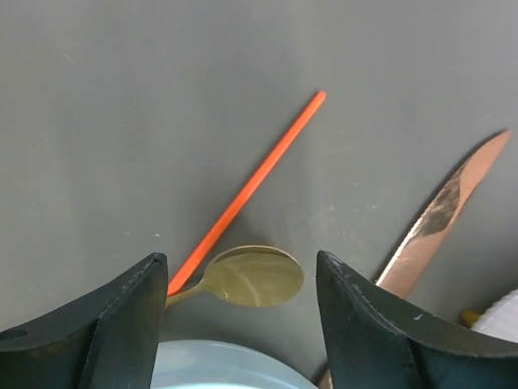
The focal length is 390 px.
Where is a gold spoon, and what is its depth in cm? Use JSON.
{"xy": [255, 276], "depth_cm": 18.3}
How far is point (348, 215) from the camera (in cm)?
20.0
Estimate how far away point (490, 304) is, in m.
0.22
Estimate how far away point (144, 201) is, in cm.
18.7
